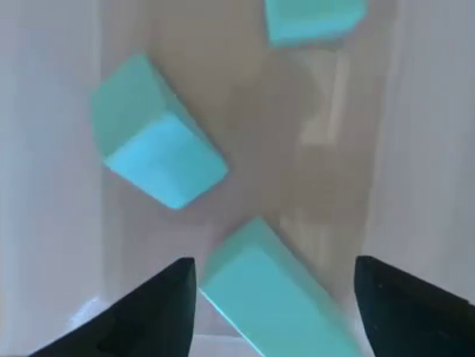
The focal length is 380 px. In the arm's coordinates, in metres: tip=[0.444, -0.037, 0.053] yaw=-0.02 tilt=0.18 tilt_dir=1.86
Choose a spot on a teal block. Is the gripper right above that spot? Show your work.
Teal block: at (280, 303)
Where the gripper would land: (275, 244)
Gap right in the image ≈ 0.001 m
Gap up in the image ≈ -0.020 m
Image right, in the arm's axes = (cos(yaw), sin(yaw)) = (cos(-0.02), sin(-0.02)) = (1.000, -0.020)
Image up, in the arm's axes = (-sin(yaw), cos(yaw)) = (0.020, 1.000)
Move = gap right · image right + gap up · image up = 0.001 · (1.000, -0.020) + (-0.020) · (0.020, 1.000) = (0.001, -0.020) m
Target = tip + move = (0.444, -0.037) + (0.001, -0.020) = (0.445, -0.057) m
Length of the move = √(0.001² + (-0.020)²) = 0.02002 m
Lined up (within 0.02 m)? 0.02002 ≥ 0.02, so no
